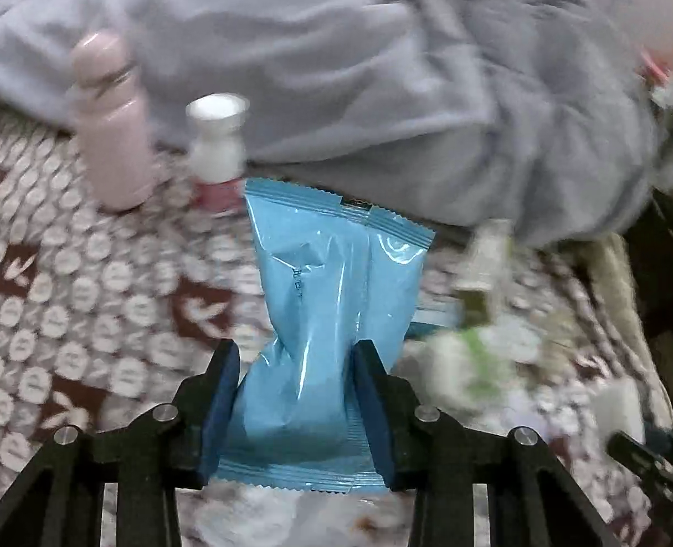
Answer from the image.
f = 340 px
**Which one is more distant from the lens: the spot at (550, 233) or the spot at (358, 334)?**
the spot at (550, 233)

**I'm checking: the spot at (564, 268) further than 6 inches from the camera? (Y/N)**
Y

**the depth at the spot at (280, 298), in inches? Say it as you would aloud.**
five inches

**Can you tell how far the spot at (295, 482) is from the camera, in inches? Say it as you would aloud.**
four inches

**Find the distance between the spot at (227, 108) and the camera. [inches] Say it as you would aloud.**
nine inches

